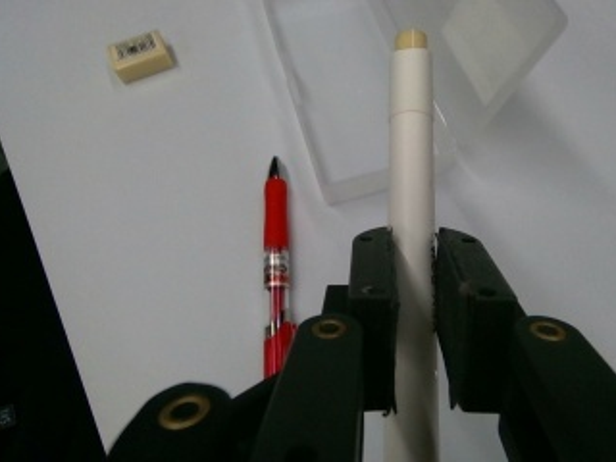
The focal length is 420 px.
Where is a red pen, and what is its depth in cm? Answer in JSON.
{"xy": [276, 228], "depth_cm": 20.1}
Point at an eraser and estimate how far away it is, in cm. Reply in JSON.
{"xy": [141, 58], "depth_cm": 25.0}
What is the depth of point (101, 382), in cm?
18.2
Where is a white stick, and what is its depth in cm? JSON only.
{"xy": [412, 424], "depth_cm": 8.9}
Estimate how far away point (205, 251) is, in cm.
20.8
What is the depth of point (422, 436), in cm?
8.8
